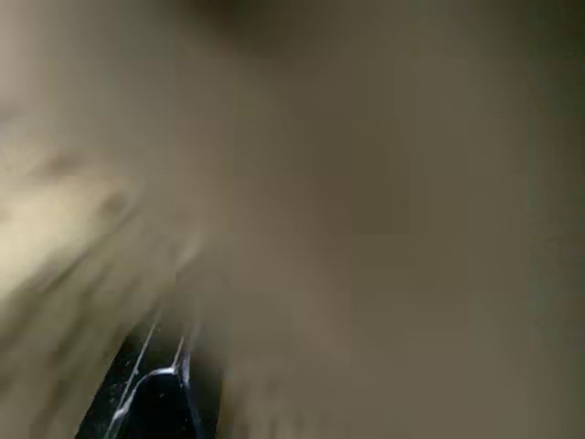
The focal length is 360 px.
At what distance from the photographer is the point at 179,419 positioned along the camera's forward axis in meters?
0.062

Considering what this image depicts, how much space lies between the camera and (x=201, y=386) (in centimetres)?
6.7

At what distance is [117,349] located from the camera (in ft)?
0.243

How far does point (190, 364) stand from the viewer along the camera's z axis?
0.068m

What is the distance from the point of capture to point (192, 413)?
6.3cm

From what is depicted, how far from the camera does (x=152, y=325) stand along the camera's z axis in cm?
7.3

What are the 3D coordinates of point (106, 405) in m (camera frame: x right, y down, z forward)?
(-0.029, 0.030, 0.058)

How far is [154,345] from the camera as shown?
6.8 centimetres

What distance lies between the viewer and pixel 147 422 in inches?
2.34

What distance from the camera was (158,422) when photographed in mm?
61

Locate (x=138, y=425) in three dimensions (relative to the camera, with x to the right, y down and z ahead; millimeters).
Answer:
(-24, 34, 58)
